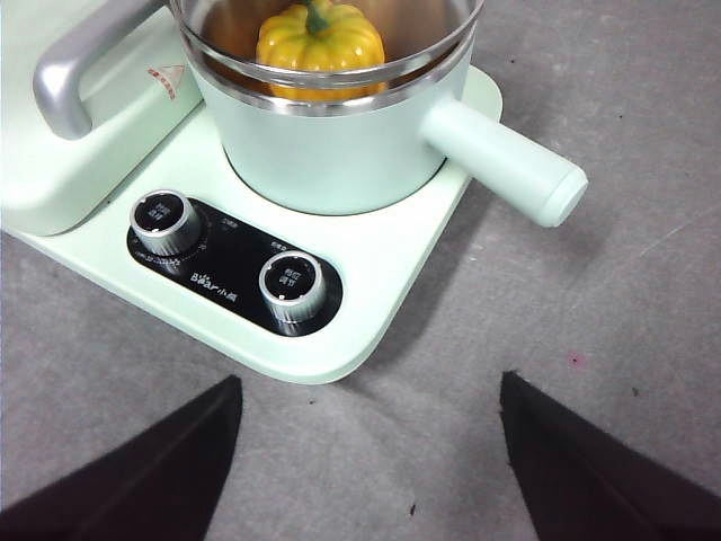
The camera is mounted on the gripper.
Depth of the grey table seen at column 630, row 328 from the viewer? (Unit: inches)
12.8

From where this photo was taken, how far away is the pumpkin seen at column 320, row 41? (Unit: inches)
11.9

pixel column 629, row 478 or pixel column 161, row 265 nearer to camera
pixel column 629, row 478

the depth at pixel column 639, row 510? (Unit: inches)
2.7

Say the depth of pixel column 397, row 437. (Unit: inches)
11.5

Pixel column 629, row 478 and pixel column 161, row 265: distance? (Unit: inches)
10.4

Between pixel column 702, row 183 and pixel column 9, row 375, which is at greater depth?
pixel column 702, row 183

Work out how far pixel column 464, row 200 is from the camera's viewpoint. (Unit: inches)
14.9

